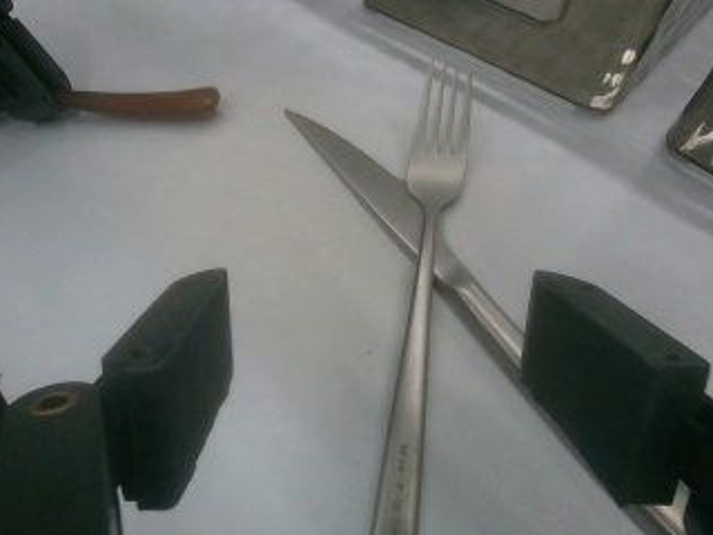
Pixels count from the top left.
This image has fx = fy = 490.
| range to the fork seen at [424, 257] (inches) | 7.4 |
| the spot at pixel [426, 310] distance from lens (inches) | 6.9 |
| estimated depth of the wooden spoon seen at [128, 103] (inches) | 9.1 |
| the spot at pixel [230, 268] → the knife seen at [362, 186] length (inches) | 2.6 |
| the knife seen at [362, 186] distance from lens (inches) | 8.2 |
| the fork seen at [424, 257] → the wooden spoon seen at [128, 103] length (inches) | 6.4 |
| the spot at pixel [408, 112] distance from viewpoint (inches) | 9.1 |
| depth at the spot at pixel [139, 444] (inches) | 2.6 |
